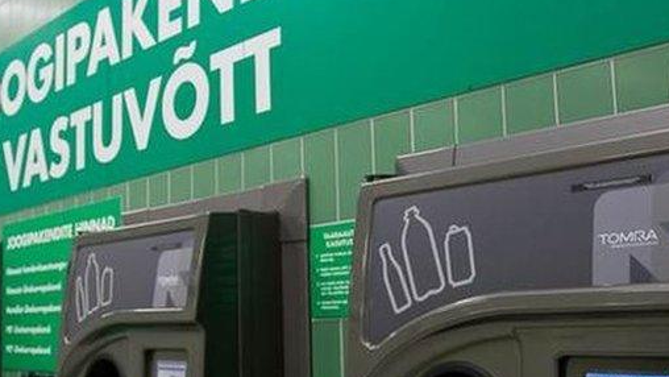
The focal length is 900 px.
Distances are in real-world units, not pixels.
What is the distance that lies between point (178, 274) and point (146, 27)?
1.00 meters

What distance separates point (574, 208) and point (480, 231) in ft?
0.48

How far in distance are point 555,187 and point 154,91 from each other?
1.61 m

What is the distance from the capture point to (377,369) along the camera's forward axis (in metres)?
1.35

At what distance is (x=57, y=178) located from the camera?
9.95ft

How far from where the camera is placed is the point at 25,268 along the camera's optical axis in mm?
3184

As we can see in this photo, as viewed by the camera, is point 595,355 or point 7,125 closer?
point 595,355

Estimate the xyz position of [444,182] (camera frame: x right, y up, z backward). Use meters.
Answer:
(0.16, 0.01, -1.33)

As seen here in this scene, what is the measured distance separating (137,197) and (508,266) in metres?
1.62

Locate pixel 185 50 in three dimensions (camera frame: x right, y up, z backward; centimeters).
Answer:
(-41, 37, -245)

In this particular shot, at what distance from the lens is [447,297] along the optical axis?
50.2 inches

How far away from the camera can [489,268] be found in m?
1.24

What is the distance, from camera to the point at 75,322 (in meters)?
2.13

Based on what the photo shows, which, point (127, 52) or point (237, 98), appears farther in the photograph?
point (127, 52)

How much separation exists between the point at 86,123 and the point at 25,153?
492mm

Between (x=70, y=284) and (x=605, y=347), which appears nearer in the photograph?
(x=605, y=347)

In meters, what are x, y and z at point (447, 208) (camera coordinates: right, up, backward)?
(0.17, -0.03, -1.31)

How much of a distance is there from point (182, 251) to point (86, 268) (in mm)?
357

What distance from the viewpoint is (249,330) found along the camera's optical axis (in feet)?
6.28

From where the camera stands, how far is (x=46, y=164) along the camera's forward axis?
10.2 ft

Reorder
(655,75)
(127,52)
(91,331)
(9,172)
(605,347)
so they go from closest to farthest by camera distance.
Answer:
(605,347) → (655,75) → (91,331) → (127,52) → (9,172)

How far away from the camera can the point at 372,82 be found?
6.18 ft

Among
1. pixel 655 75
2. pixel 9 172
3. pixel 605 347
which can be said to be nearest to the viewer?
pixel 605 347
